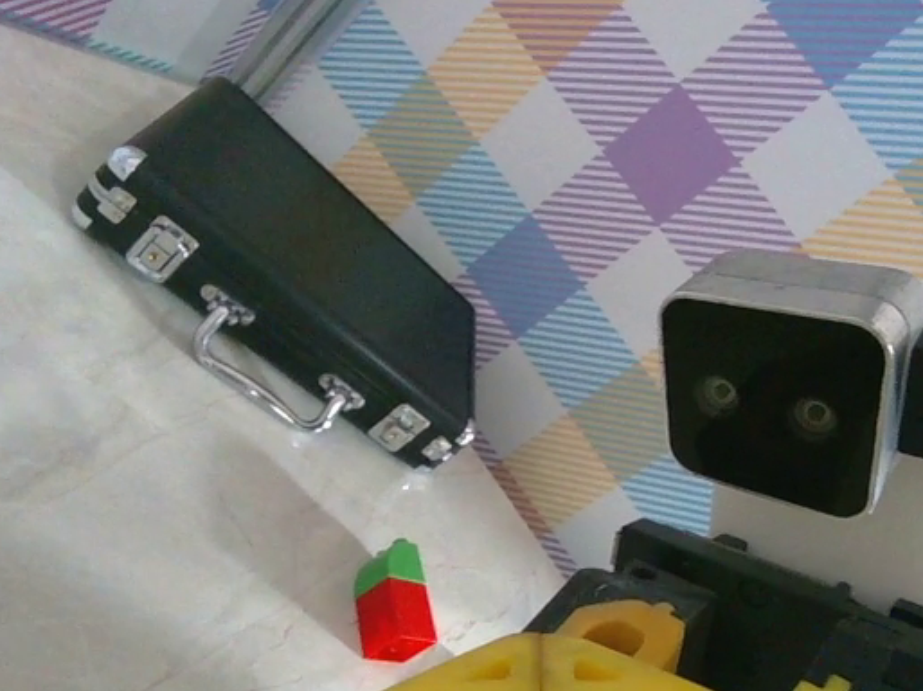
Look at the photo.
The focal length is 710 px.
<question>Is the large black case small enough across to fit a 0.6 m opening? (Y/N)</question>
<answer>Y</answer>
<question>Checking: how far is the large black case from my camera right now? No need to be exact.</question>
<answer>about 0.44 m</answer>
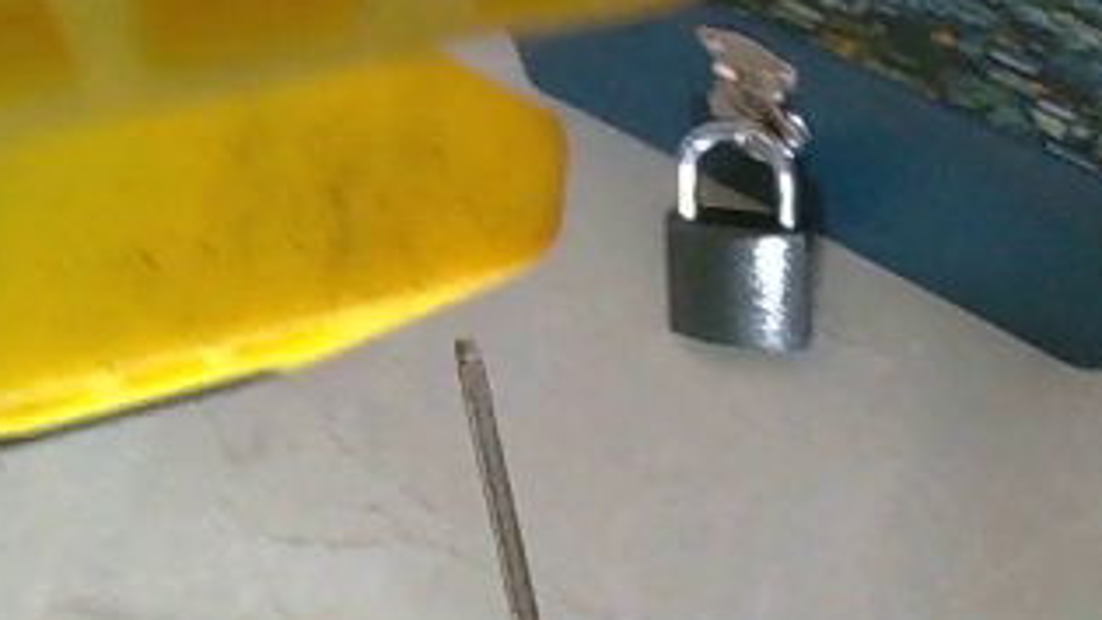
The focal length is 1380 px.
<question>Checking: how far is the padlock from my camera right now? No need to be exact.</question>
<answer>about 0.29 m</answer>
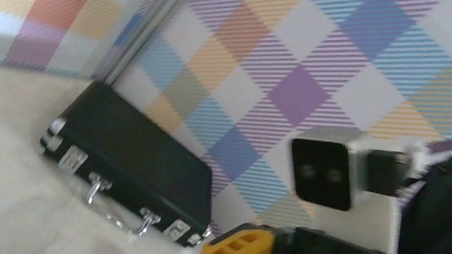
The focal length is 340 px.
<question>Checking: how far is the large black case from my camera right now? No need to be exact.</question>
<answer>about 0.52 m</answer>
